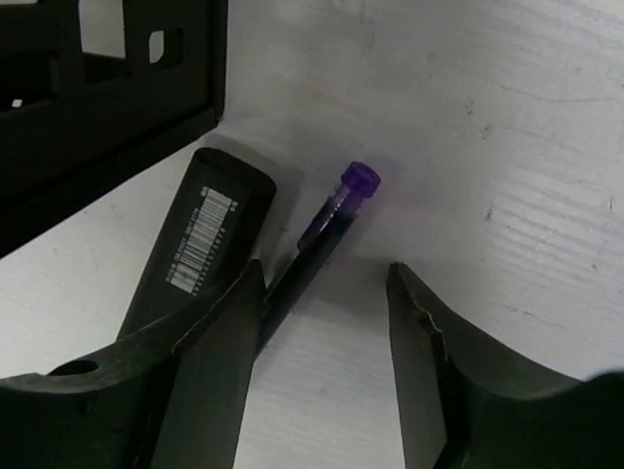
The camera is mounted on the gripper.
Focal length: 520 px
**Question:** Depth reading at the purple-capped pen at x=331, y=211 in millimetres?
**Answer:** Around 140 mm

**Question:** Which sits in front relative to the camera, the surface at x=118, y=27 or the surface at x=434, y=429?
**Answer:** The surface at x=434, y=429

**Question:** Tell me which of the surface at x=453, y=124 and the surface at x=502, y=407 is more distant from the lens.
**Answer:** The surface at x=453, y=124

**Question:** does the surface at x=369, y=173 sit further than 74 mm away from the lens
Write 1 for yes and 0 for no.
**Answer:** 1

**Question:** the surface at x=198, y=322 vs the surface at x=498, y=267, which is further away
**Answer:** The surface at x=498, y=267

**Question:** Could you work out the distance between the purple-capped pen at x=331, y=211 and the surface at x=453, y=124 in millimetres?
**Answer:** Around 39 mm

